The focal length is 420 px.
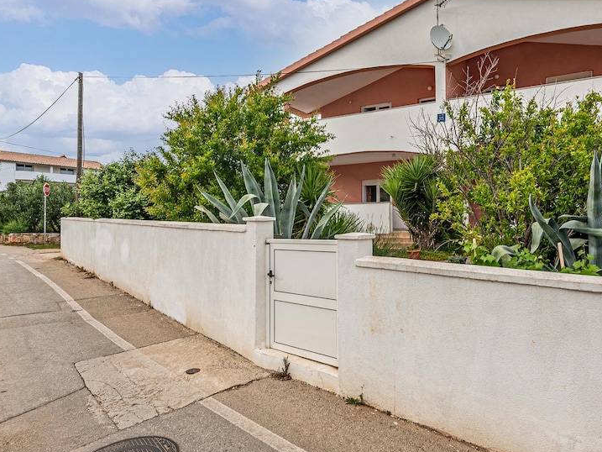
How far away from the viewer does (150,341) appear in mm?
6406

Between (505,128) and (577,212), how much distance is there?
4.68 feet

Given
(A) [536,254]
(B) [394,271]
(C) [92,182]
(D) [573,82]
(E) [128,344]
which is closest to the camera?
(B) [394,271]

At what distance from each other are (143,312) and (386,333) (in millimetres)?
5594

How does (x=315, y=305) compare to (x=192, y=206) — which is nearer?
(x=315, y=305)

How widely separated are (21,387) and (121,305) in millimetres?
3701

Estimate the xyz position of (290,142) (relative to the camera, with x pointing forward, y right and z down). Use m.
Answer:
(9.14, -0.16, -1.79)

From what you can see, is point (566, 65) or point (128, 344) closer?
point (128, 344)

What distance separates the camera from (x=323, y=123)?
46.6ft

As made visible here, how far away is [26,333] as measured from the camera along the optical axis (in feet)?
22.7

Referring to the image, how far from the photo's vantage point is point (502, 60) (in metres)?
12.5

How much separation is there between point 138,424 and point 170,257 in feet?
12.2

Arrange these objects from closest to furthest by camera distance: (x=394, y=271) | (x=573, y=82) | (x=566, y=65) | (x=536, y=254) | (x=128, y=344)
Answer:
(x=394, y=271)
(x=536, y=254)
(x=128, y=344)
(x=573, y=82)
(x=566, y=65)

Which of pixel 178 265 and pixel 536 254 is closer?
pixel 536 254

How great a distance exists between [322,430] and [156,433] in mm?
1423

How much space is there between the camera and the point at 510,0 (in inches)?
420

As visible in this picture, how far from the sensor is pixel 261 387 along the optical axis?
181 inches

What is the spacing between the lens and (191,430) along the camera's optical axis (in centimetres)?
380

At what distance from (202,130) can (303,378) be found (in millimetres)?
6133

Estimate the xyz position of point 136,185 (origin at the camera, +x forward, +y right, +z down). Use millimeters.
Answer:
(13210, -4722, -1196)

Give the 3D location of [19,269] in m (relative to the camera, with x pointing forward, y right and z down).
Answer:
(13.74, -8.17, 1.28)

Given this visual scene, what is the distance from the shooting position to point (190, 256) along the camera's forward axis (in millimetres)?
6756

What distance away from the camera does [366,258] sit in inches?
152
